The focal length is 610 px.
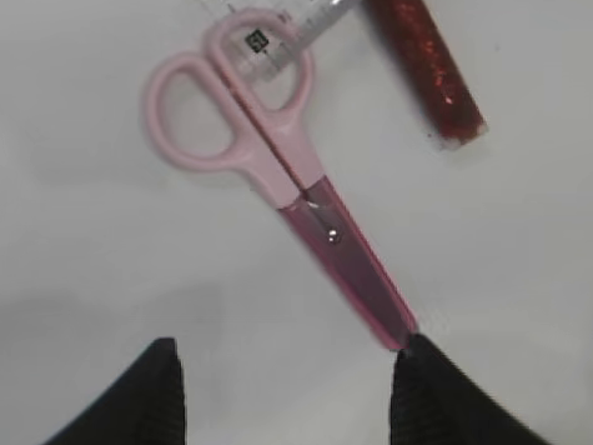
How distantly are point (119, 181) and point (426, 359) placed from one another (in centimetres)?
11.0

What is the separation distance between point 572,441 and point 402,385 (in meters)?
0.17

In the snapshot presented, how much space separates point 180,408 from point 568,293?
0.567ft

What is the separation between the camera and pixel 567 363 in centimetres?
23.8

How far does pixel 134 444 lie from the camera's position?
82 millimetres

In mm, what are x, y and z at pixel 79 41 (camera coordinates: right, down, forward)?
(-59, -49, 168)

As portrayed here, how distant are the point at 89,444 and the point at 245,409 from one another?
0.13 m

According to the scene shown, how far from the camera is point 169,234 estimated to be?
185 mm

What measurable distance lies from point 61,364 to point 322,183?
96mm

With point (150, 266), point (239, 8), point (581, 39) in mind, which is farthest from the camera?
point (581, 39)

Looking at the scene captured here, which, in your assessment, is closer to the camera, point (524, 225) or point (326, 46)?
point (326, 46)

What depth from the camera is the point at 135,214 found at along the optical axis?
18.1cm

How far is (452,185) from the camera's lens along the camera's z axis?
20.8 centimetres

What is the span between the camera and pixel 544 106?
21.1 cm

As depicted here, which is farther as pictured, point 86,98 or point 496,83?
point 496,83

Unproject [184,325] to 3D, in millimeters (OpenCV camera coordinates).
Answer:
(-35, 33, 193)

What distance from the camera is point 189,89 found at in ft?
0.58

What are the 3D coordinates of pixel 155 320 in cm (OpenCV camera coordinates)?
(-4.4, 3.0, 19.0)

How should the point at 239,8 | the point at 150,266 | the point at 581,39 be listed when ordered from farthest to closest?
the point at 581,39 > the point at 150,266 > the point at 239,8

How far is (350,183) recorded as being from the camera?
0.20m

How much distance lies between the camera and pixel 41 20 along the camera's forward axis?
6.46 inches

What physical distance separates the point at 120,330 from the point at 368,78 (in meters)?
0.11

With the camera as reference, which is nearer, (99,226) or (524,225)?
(99,226)
